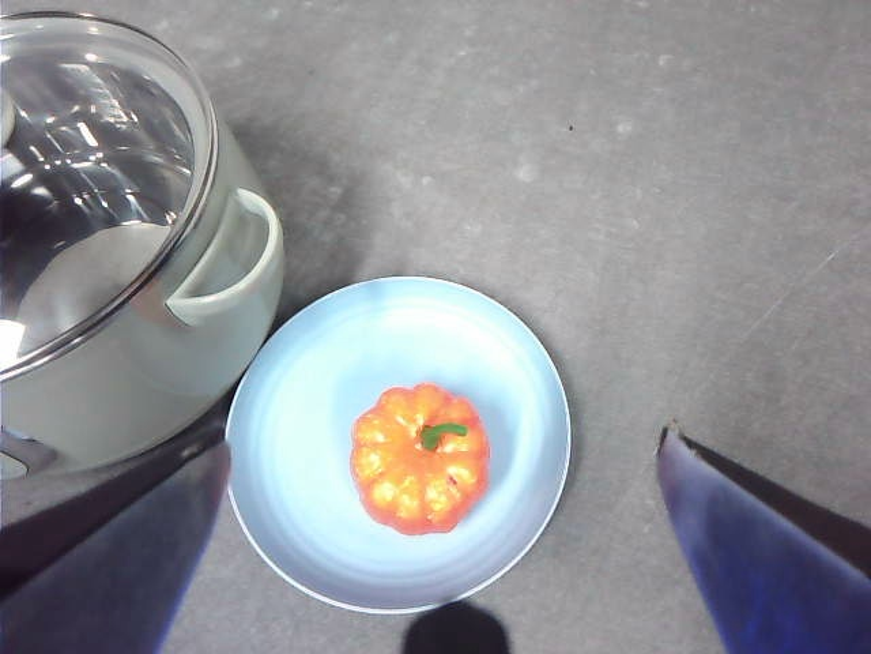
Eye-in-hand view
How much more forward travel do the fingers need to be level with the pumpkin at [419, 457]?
6.1in
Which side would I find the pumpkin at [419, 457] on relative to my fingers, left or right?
left
